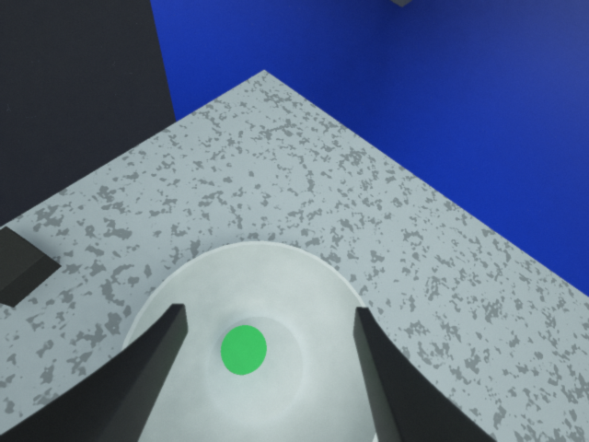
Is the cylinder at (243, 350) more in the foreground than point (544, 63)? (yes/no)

Yes.

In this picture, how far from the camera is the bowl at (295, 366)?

About 24.6cm.

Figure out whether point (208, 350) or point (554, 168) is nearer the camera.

Point (208, 350).

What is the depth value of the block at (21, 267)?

About 22.1cm.

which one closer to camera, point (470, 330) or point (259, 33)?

Point (470, 330).

